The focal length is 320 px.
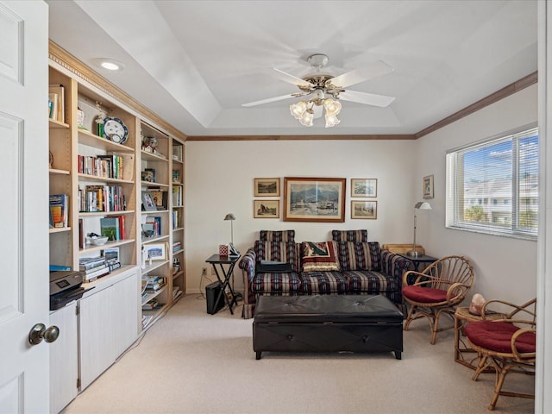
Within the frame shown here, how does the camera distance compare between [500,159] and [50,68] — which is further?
[500,159]

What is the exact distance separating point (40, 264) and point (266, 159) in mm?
4137

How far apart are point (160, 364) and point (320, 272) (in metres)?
2.29

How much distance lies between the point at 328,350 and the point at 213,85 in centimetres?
302

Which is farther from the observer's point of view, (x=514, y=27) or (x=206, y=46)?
(x=206, y=46)

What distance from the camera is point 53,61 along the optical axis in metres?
2.15

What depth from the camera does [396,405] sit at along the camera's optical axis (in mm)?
2273

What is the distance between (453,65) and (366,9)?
48.9 inches

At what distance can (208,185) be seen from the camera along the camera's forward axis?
16.6ft

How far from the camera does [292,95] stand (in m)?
2.72

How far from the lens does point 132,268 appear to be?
3.22 m

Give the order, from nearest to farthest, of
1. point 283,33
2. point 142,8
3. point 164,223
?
point 142,8 → point 283,33 → point 164,223

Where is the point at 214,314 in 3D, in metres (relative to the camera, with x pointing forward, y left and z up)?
(4.12, 0.80, -1.39)

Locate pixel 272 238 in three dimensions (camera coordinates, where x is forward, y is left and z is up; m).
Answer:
(4.85, 0.05, -0.48)

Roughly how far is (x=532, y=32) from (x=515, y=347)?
209 centimetres

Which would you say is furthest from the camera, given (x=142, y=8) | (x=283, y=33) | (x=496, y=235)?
(x=496, y=235)

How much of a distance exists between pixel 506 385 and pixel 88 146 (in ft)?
13.5

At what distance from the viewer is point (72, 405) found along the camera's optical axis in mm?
2271

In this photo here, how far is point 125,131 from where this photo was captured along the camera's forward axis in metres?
3.24

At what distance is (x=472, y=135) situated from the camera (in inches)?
139

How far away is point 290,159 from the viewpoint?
16.5ft

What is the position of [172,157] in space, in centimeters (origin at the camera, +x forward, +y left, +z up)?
(450, 147, 70)

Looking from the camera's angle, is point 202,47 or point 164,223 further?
point 164,223
